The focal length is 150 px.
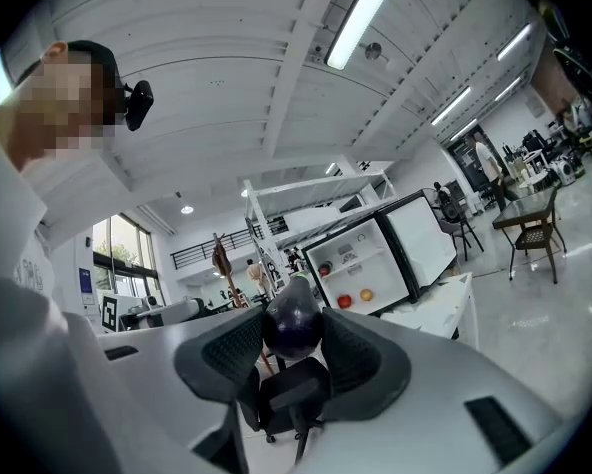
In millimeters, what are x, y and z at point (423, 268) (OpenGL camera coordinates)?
(583, -147, -570)

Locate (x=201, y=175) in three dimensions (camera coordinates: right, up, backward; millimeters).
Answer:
(-1239, 804, -1704)

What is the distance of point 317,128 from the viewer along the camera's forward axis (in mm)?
2032

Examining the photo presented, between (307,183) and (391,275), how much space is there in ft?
3.486

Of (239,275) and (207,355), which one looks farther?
(239,275)

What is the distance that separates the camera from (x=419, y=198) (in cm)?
68.2

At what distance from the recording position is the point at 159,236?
534.4 cm

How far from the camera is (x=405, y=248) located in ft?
1.964

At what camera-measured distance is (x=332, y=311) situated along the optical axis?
0.100 meters

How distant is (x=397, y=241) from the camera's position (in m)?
0.606

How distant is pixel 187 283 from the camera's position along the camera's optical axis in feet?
19.526

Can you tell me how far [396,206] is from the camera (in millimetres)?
645

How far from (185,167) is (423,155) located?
5.765 m

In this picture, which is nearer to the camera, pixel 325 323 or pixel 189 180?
pixel 325 323

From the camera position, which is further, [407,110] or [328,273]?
[407,110]

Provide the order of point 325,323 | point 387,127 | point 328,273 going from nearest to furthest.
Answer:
point 325,323
point 328,273
point 387,127

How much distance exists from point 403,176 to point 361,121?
10.526 ft

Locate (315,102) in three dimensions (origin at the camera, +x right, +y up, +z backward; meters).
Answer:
(0.261, 1.740, -1.558)

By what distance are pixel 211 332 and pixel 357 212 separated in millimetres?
1666

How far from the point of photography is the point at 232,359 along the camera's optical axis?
69 millimetres

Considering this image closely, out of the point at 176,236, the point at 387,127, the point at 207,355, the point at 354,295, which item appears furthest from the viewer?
the point at 176,236

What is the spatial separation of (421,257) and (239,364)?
2.649ft

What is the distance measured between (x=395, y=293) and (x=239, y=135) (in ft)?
7.212
